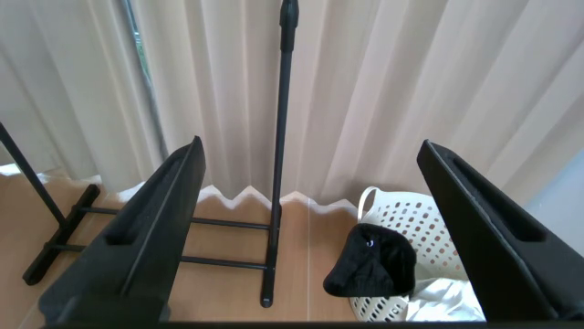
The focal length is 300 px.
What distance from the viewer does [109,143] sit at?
1063mm

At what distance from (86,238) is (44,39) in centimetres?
67.6

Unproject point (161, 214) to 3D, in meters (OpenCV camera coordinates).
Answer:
(-0.056, 0.020, 0.127)

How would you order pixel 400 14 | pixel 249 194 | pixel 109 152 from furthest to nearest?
pixel 249 194 → pixel 109 152 → pixel 400 14

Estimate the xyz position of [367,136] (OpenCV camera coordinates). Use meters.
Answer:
(0.265, -0.106, 1.031)

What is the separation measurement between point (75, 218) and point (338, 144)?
1012 mm

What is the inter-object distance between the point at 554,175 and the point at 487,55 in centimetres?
58.3

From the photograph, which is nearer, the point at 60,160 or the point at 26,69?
the point at 26,69

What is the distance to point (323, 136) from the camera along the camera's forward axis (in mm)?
1034

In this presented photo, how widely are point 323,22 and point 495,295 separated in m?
0.804

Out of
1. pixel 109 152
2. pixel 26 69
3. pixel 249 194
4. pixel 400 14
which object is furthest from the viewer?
pixel 249 194

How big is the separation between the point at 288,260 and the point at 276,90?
60.7 centimetres

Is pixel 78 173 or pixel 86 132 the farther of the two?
pixel 78 173

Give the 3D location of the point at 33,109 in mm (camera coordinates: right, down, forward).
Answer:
(-872, -197, 990)

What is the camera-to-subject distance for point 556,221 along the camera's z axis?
103.0cm

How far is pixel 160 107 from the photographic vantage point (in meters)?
0.900

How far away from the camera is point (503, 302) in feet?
0.367

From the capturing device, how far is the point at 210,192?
4.164 feet

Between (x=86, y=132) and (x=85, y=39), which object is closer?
(x=85, y=39)

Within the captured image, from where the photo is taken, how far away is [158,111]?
0.906 m

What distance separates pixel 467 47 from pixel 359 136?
0.399m

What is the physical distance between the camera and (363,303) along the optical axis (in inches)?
33.98

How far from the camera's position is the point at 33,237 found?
1056mm
